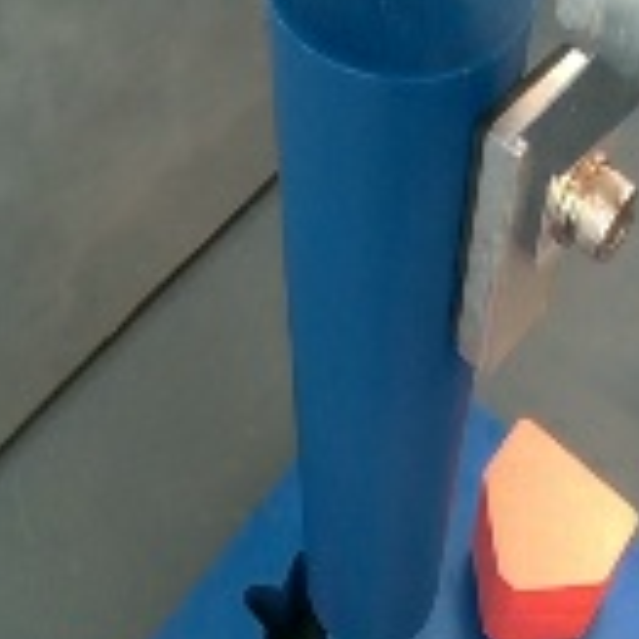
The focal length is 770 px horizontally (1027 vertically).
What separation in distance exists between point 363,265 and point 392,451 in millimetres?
41

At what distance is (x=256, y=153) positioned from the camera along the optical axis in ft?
1.64

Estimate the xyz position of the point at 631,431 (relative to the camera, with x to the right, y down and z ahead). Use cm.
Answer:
(17.1, 4.6, 40.7)

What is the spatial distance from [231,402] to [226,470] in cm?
3.3

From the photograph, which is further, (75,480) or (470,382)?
(75,480)

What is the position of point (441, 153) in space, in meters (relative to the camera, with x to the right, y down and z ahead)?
(0.019, -0.019, 0.117)

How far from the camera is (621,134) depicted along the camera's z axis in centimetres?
52.4

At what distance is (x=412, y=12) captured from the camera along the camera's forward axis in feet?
0.39

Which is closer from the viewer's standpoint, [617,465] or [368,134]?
[368,134]

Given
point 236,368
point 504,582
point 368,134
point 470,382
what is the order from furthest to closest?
point 236,368, point 504,582, point 470,382, point 368,134

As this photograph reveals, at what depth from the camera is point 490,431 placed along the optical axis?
350 millimetres

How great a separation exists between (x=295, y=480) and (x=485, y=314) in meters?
0.23

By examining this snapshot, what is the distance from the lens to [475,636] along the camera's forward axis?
0.30 metres

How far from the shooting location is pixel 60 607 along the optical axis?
1.223 feet

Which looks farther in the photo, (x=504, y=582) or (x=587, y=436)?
(x=587, y=436)

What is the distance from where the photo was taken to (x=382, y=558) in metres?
0.19

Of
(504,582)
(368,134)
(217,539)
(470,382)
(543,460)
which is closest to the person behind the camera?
(368,134)

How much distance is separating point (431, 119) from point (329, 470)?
0.257 ft

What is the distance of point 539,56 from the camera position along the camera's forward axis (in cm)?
56.8

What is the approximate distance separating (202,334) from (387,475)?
0.30 metres

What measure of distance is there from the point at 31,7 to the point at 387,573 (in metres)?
0.34

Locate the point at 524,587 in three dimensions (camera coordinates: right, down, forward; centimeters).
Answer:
(7.2, 7.1, 26.1)

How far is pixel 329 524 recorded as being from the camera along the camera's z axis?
7.38 inches
